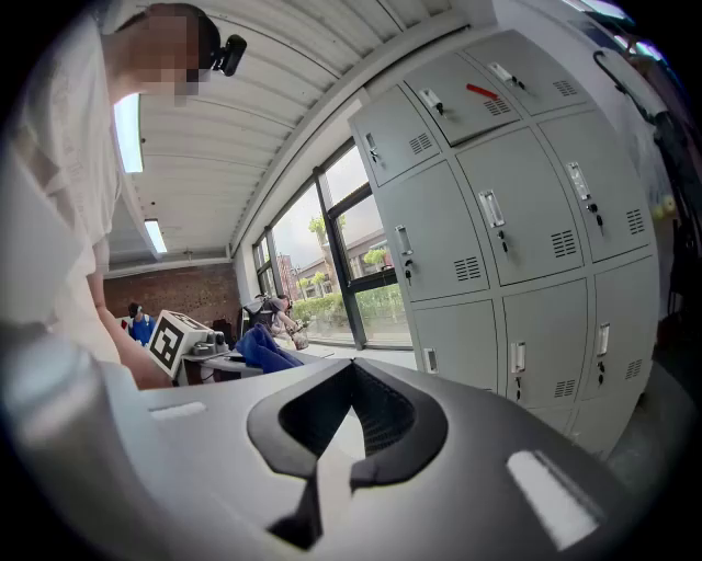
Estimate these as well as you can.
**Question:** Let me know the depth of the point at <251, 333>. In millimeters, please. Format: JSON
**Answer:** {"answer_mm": 181}

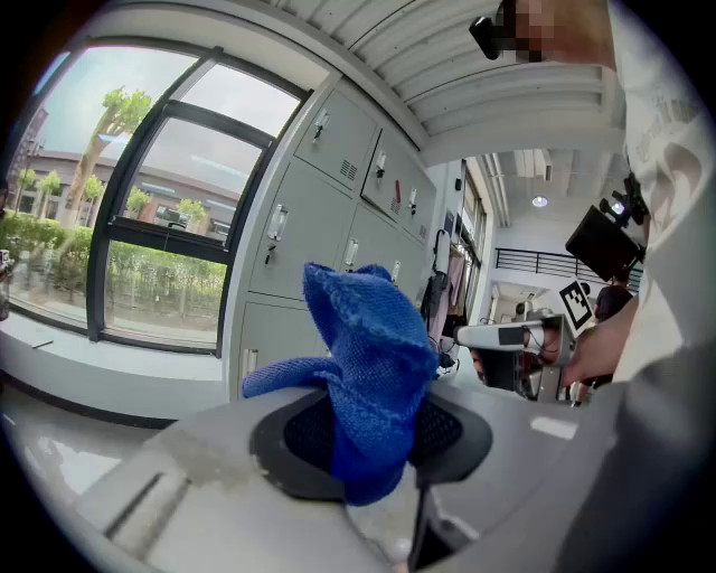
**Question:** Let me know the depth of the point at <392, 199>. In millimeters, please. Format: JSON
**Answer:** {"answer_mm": 745}

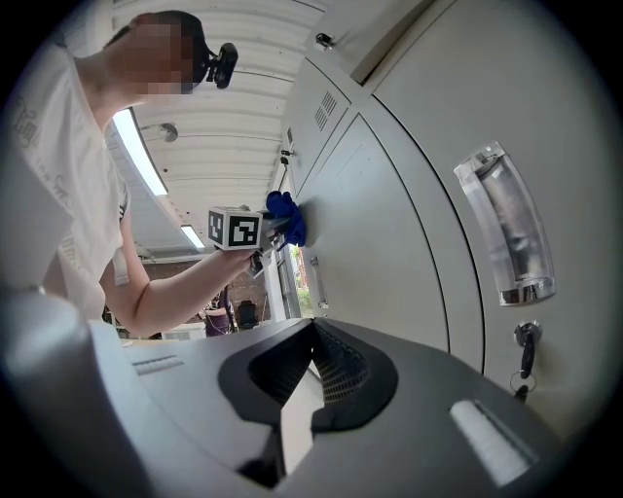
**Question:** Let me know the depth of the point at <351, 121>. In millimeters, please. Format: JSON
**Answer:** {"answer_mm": 171}

